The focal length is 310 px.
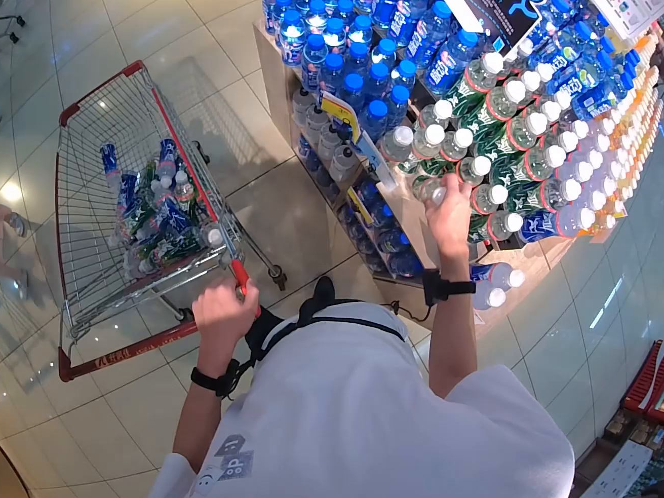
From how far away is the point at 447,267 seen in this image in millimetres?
513

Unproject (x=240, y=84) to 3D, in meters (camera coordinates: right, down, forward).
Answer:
(-0.481, -0.898, 1.473)

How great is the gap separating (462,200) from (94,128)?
122.4 cm

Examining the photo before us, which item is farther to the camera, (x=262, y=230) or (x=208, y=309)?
(x=262, y=230)

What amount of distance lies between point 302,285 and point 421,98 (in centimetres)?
103.4

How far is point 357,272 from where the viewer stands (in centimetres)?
152.7

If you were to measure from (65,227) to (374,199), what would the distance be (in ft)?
3.138

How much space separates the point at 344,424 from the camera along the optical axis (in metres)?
0.278

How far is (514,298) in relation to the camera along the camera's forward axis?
82.0 centimetres

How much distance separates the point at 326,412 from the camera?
300 millimetres

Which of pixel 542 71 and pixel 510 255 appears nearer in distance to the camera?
pixel 542 71

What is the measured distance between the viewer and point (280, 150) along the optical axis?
1505mm

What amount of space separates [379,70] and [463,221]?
371mm

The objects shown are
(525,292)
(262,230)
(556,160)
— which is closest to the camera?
(556,160)

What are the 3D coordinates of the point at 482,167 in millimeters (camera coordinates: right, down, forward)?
(326, -166, 594)

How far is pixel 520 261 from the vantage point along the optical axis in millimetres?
811

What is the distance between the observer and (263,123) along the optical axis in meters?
1.502

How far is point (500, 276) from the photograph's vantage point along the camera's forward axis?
2.067 feet

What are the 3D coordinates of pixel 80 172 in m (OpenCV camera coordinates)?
(-0.852, -0.253, 0.780)

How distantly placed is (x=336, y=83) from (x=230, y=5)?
189.3 cm

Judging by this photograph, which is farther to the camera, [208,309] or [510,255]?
[510,255]

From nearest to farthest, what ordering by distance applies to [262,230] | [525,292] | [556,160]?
1. [556,160]
2. [525,292]
3. [262,230]

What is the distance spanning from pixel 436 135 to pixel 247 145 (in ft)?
3.782
